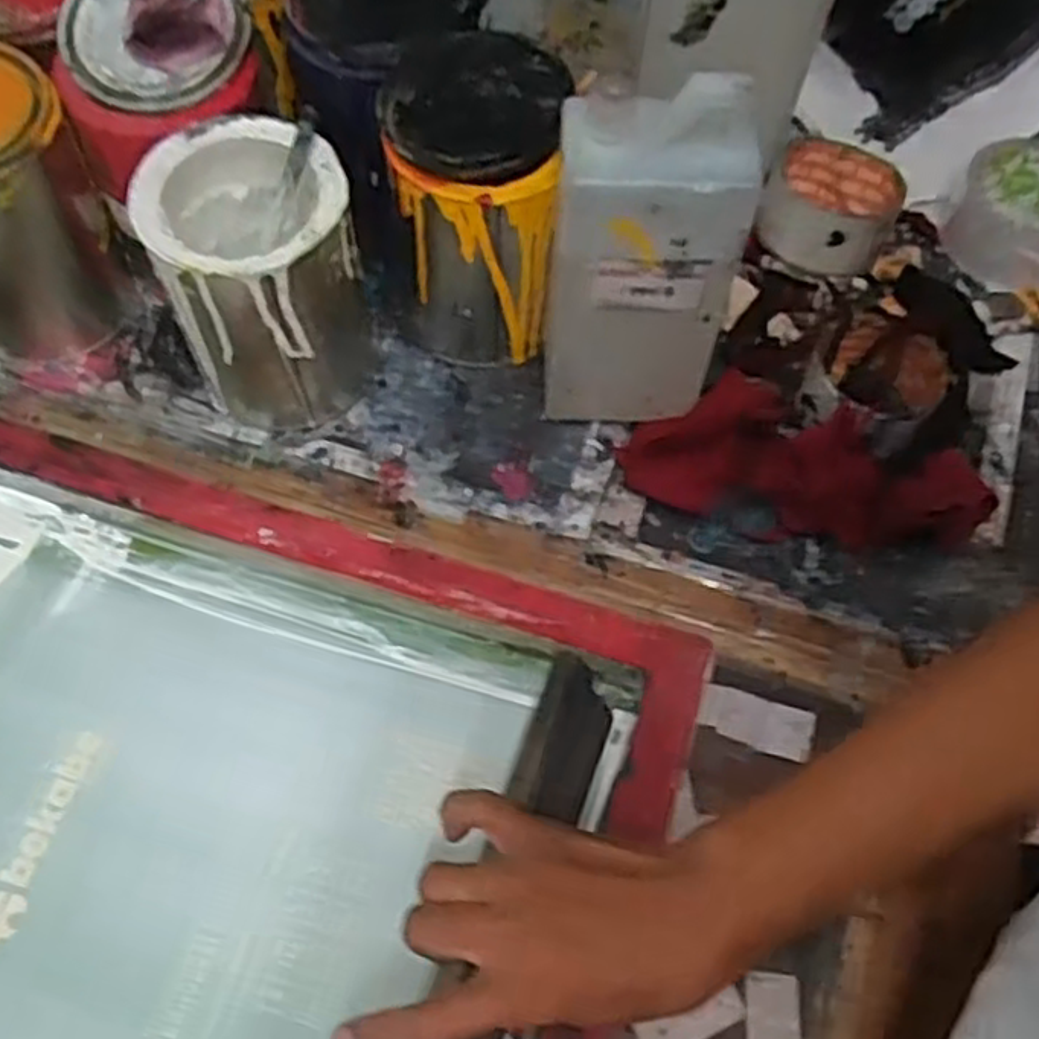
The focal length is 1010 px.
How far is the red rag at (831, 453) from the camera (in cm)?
61.1
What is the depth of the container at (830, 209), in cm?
65.6
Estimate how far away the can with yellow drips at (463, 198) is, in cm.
60.4
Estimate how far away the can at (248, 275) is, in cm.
58.4
